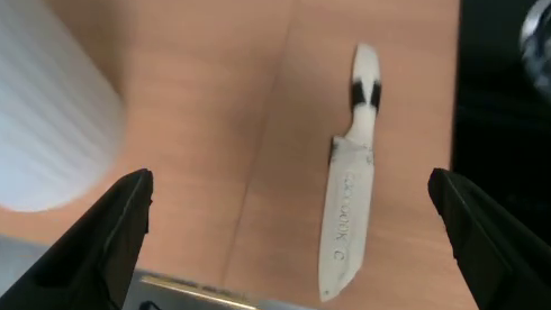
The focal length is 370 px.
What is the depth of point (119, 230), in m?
0.094
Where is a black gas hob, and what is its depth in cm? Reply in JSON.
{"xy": [543, 164], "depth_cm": 34.6}
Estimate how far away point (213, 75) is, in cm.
39.4
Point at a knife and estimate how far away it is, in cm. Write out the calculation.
Position in the image: (346, 213)
Edge pixels: (329, 170), (373, 175)
Size in the image = sqrt((373 - 329)^2 + (175 - 170)^2) = 44 px
True size: about 4.0 cm
Depth = focal length * true size / size in the image = 370 * 4.0 / 44 = 33.6 cm
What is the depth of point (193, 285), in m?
0.320
